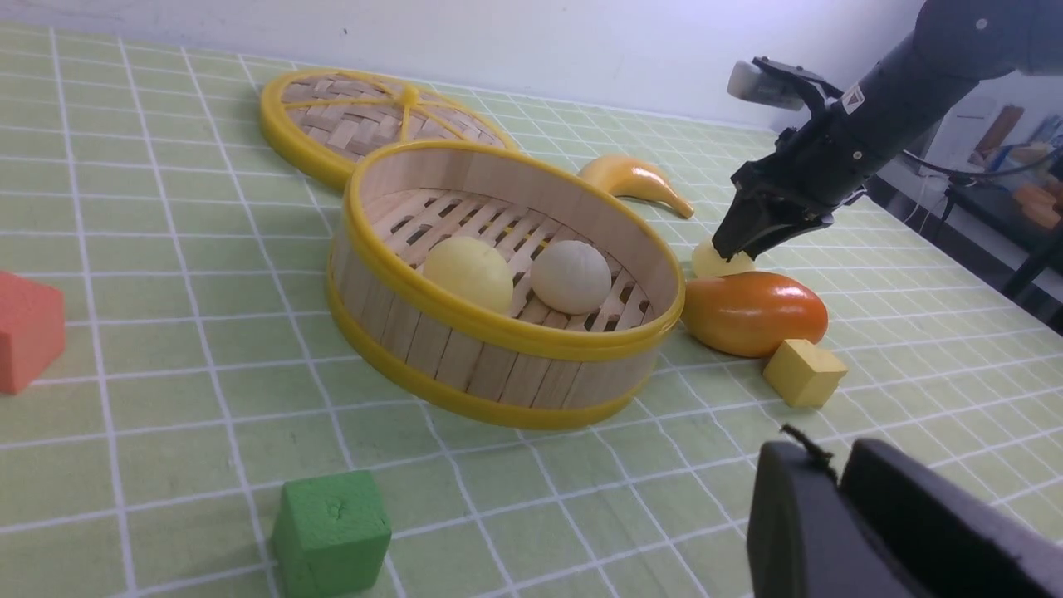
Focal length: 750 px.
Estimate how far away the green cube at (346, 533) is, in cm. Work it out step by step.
Real size ≈ 4.8 cm
Edges: (273, 545), (389, 526)
Apparent size = √((389 - 273)² + (545 - 526)²) = 118 px
Depth = focal length × real size / apparent size = 750 × 4.8 / 118 = 30.5 cm
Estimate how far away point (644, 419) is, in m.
0.457
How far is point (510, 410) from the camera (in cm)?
40.3
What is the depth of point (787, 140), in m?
0.534
